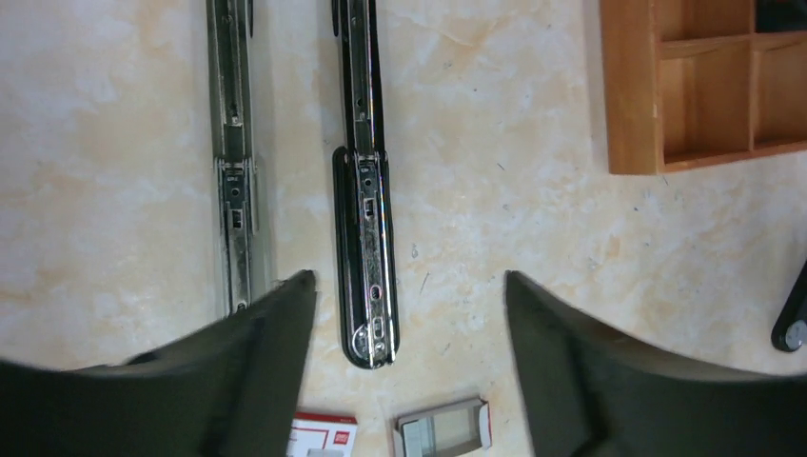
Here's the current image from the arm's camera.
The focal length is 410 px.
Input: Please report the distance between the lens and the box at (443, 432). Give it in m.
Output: It's about 0.325 m away.
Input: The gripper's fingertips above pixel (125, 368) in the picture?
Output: Yes.
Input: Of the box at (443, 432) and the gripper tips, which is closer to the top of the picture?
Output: The gripper tips are nearer the top of the picture than the box at (443, 432).
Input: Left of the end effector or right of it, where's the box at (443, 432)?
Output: The box at (443, 432)? right.
